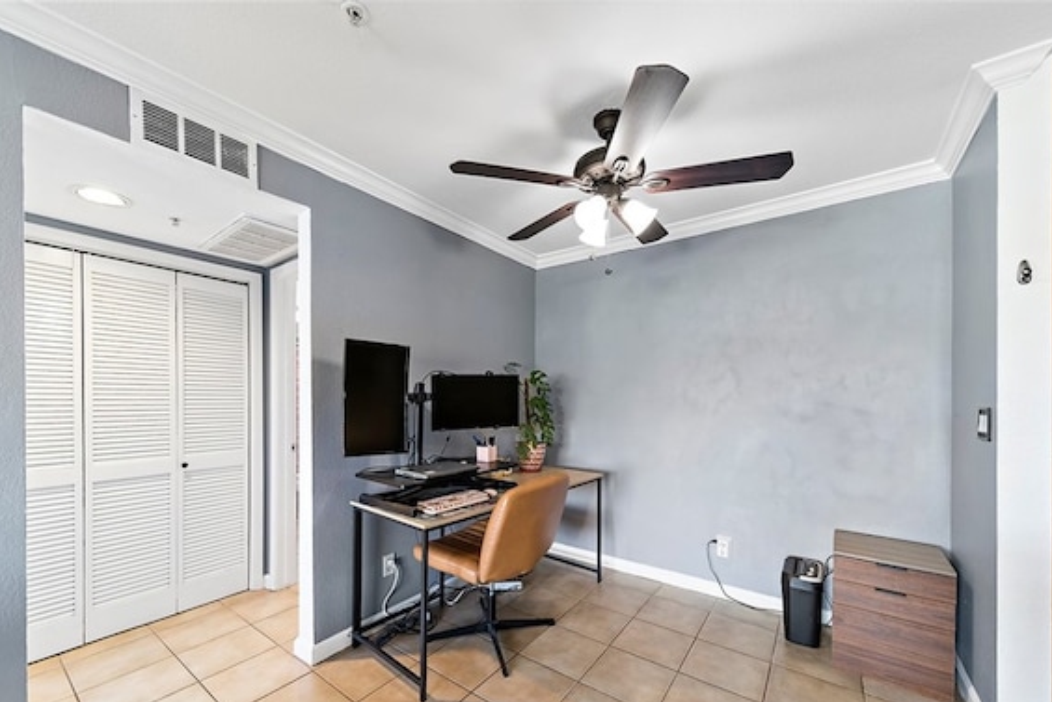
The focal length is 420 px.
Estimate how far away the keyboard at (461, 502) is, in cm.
202.5
